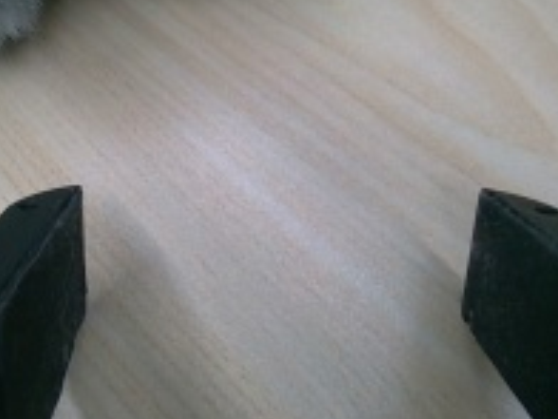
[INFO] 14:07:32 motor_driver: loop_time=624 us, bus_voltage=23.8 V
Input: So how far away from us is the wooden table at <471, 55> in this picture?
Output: Around 0.136 meters.
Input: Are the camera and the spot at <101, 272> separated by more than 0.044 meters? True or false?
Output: True
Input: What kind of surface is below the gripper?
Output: A pale surface with wood grain.
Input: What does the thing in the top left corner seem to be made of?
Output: It seems to be made of a grey, fuzzy material, like fabric or plush.
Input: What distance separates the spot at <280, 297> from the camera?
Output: It's about 0.109 meters away.
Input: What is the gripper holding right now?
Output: Nothing, it's empty.
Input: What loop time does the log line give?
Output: The log line gives a loop time of 624 us.
